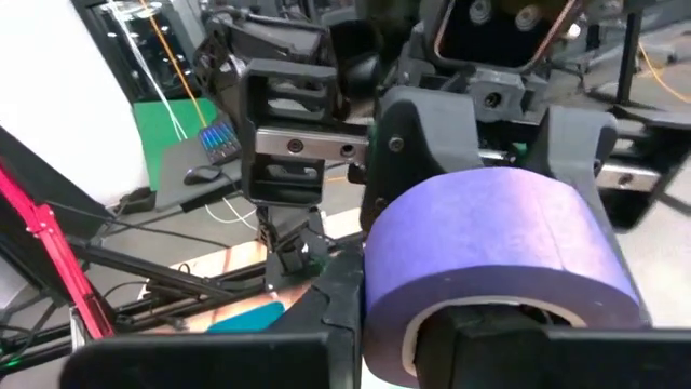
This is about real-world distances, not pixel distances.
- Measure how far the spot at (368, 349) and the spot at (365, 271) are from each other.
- 1.8 centimetres
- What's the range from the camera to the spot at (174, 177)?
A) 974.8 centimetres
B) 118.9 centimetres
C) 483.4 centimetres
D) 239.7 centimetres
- B
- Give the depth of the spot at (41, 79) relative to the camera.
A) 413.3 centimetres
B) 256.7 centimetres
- B
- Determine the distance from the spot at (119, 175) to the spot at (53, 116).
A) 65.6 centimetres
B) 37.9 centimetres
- A
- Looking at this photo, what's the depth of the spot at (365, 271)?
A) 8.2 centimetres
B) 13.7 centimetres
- A
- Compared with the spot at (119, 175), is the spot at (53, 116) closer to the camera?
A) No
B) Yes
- B
